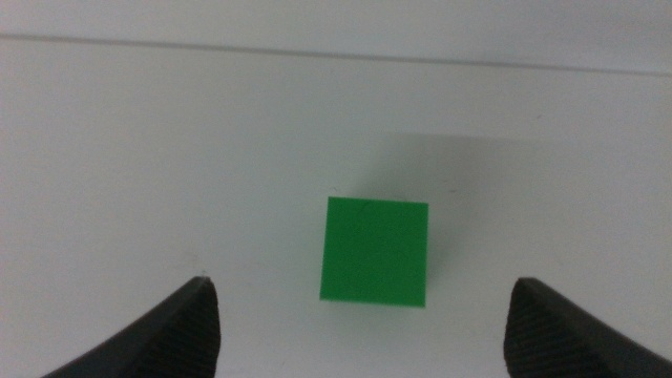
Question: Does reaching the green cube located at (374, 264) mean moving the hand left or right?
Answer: Right!

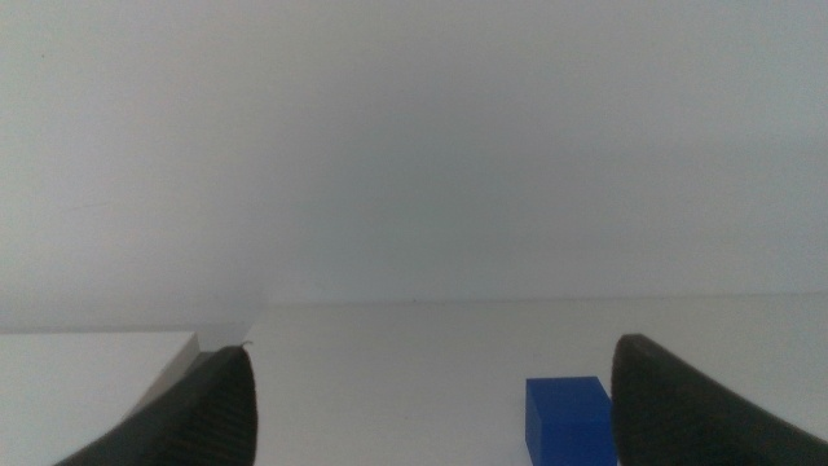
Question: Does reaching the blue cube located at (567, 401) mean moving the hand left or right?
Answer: Right!

